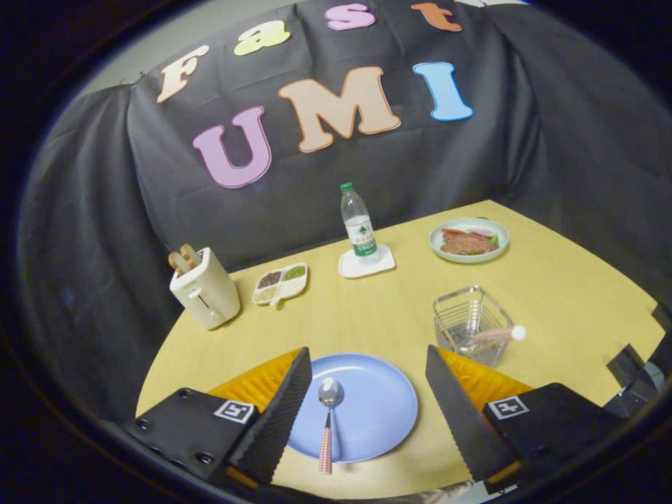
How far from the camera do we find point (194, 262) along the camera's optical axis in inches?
21.93

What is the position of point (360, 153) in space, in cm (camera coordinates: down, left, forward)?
(-36.8, -6.8, 71.2)

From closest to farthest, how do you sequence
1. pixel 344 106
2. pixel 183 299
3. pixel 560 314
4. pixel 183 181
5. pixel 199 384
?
pixel 560 314 < pixel 199 384 < pixel 183 299 < pixel 344 106 < pixel 183 181

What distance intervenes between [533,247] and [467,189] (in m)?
0.41

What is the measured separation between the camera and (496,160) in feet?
2.19

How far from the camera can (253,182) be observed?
2.518ft

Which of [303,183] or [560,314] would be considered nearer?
[560,314]

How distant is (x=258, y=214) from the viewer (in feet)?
2.71

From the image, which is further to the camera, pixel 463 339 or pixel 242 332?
pixel 242 332

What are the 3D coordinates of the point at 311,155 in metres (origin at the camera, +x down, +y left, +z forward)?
(-0.359, 0.088, 0.721)

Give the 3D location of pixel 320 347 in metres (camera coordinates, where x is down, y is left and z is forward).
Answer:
(0.195, 0.032, 0.396)

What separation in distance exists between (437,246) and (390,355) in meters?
0.34

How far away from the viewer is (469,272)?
1.437ft

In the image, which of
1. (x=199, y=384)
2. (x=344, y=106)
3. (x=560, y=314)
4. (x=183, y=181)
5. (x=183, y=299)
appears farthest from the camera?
(x=183, y=181)

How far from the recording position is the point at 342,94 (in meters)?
0.61

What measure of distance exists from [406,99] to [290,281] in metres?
0.74

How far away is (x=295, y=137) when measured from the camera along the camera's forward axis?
0.69 meters

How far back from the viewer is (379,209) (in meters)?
0.80

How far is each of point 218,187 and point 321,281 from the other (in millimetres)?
559

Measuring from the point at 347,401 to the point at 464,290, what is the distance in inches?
9.41

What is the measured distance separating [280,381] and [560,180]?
1.05 m

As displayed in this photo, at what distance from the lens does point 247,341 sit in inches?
18.82

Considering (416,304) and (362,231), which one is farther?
(362,231)
